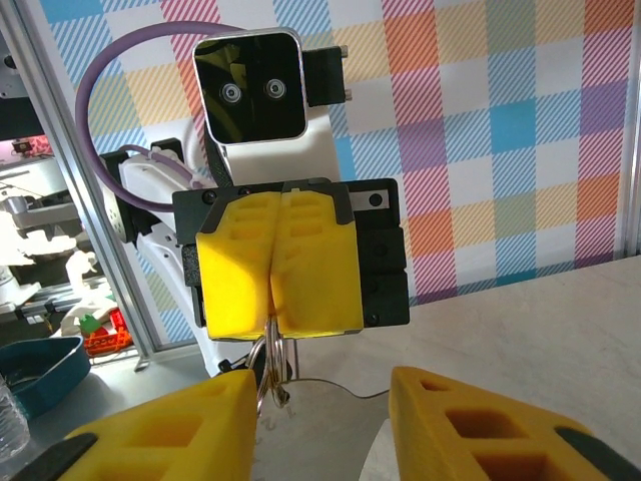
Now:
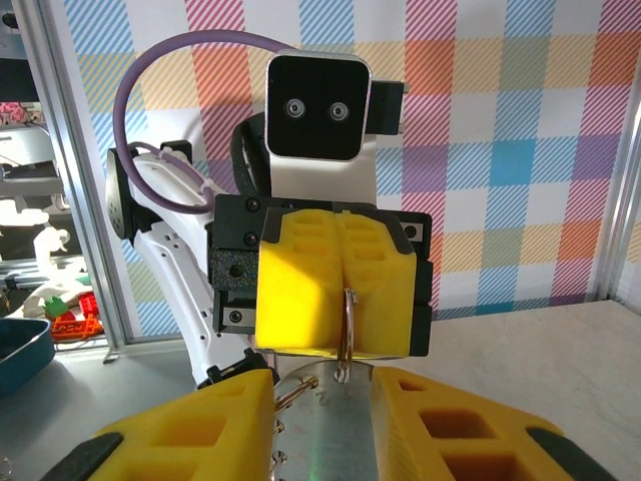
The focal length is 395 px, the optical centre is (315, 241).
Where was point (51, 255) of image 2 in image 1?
[83, 277]
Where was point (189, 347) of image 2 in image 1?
[202, 346]
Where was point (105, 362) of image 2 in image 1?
[137, 370]
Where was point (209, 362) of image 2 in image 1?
[220, 357]
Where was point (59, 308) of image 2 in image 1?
[92, 324]
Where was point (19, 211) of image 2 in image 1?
[49, 240]
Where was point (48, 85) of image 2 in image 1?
[49, 114]
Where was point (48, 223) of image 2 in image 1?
[76, 248]
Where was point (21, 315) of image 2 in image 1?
[60, 334]
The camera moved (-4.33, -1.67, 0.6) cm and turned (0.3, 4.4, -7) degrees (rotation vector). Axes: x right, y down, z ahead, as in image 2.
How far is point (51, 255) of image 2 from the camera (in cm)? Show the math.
Match in image 1: (83, 277)
Lens distortion: small
Without the rotation = (83, 277) rotated by (-0.3, -4.4, 7) degrees = (37, 249)
Parallax in x = 37 - 51 = -14 px
Pixels from centre = 37 - 315 = -278 px
Depth = (focal length × move right - pixels from centre × move ahead) / parallax = (395 × (-4.33) - (-278) × 0.6) / (-14) = (-1710.35 - (-166.8)) / (-14) = -1543.55 / (-14) = 110.3 cm
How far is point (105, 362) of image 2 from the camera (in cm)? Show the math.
Match in image 1: (137, 370)
Lens distortion: small
Without the rotation = (137, 370) rotated by (-0.3, -4.4, 7) degrees = (83, 352)
Parallax in x = 83 - 105 = -22 px
Pixels from centre = 83 - 315 = -232 px
Depth = (focal length × move right - pixels from centre × move ahead) / parallax = (395 × (-4.33) - (-232) × 0.6) / (-22) = (-1710.35 - (-139.2)) / (-22) = -1571.15 / (-22) = 71.4 cm
